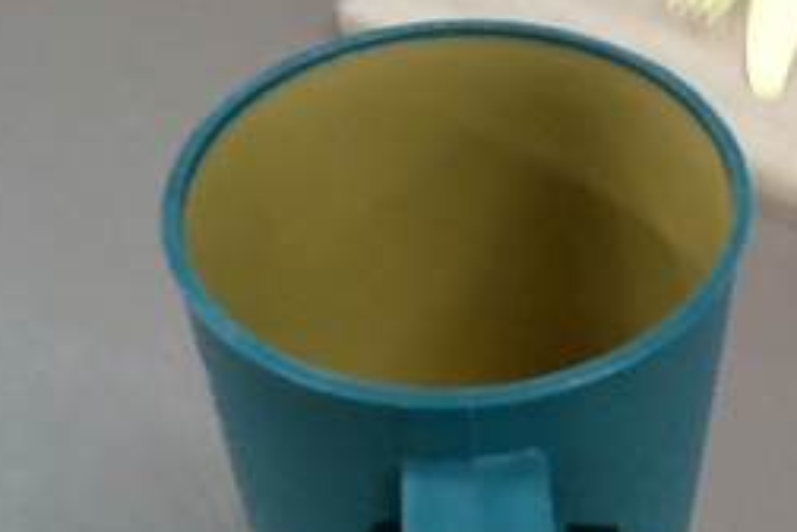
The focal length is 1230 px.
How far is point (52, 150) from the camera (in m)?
0.447
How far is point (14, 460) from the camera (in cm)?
37.4
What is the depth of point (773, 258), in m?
0.407
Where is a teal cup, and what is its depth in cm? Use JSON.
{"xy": [457, 239], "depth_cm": 21.8}
